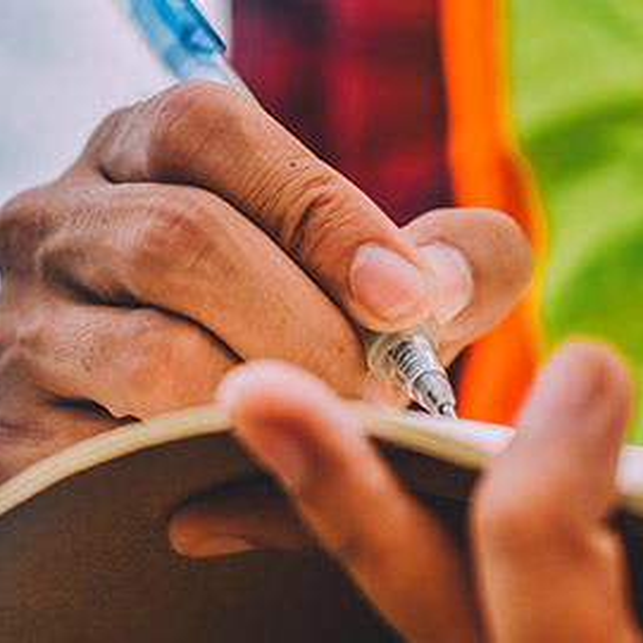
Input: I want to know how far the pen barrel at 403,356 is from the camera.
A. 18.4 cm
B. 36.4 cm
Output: A
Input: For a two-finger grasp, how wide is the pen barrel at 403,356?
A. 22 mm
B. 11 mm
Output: B
